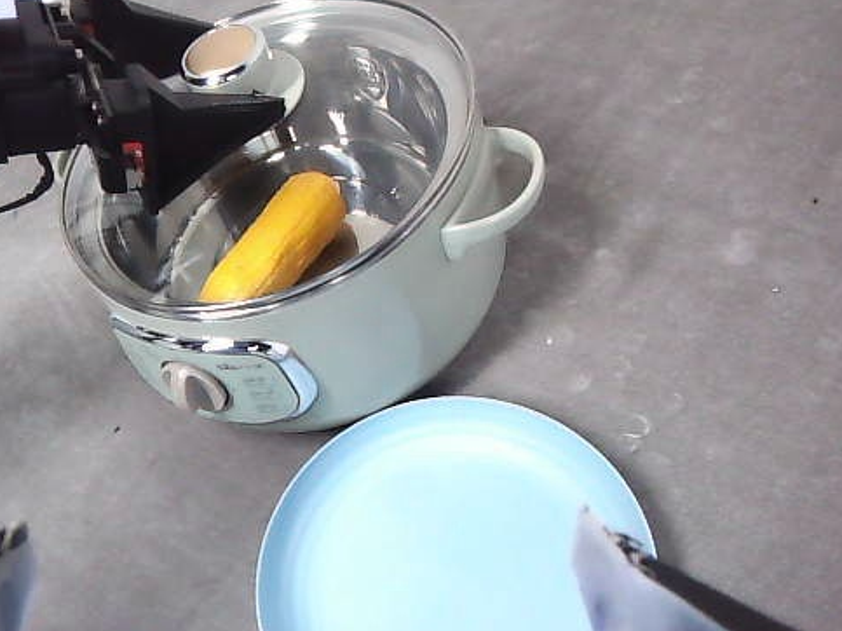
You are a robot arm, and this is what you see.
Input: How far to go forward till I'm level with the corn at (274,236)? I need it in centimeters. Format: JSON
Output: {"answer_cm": 34.9}
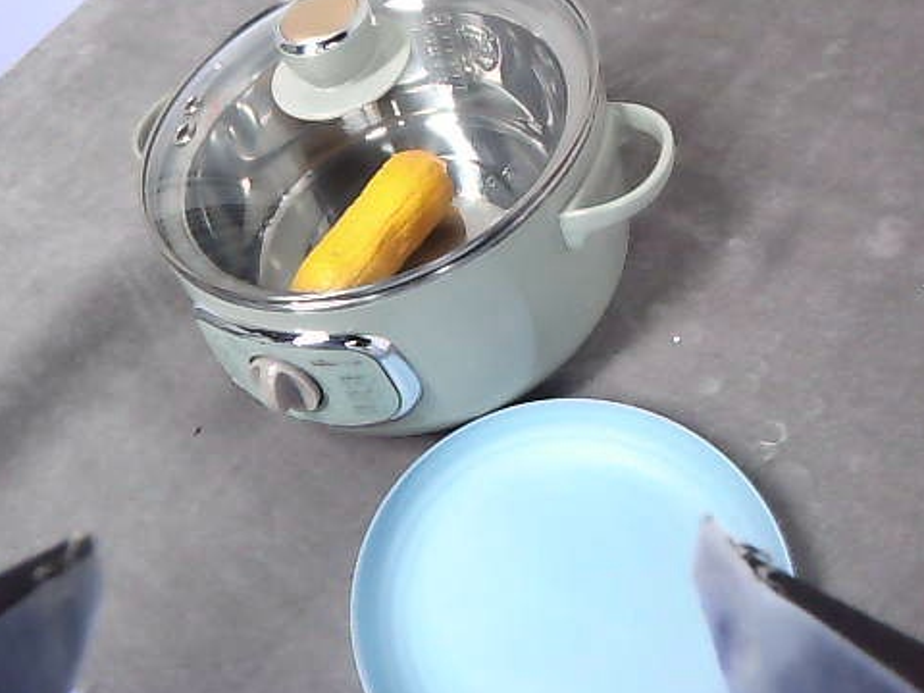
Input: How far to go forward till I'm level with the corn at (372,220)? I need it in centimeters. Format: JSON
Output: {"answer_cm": 35.1}
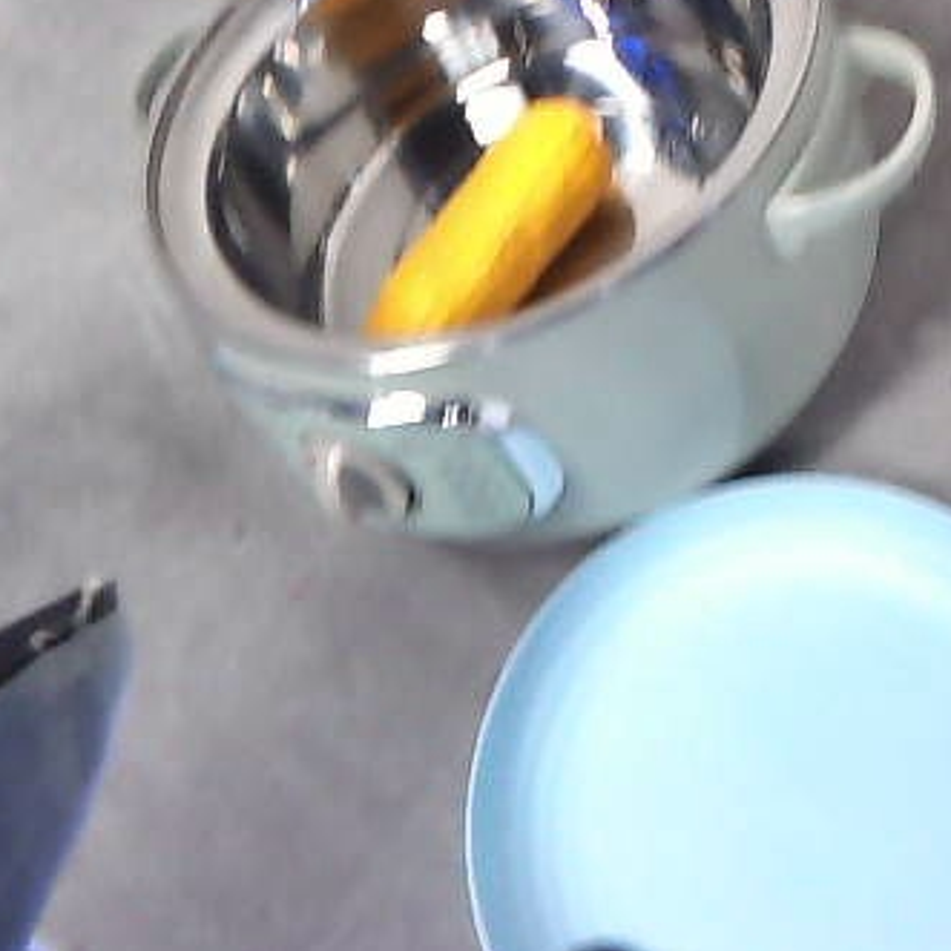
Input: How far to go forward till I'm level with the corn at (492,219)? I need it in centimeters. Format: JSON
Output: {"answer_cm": 32.7}
